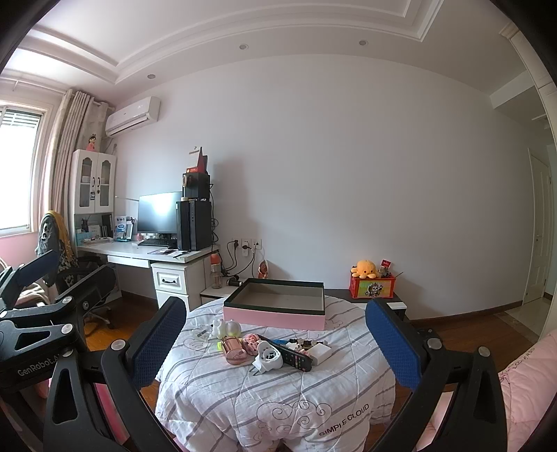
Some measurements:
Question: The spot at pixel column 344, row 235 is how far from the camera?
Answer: 1.61 m

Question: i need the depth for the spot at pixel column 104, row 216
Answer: 1.98 m

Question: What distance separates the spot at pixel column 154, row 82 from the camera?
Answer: 1.71 m

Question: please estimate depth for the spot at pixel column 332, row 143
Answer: 1.56 m

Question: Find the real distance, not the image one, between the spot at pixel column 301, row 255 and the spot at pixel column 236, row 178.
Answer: 0.83 m

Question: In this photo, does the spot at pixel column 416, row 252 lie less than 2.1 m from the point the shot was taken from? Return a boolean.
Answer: true

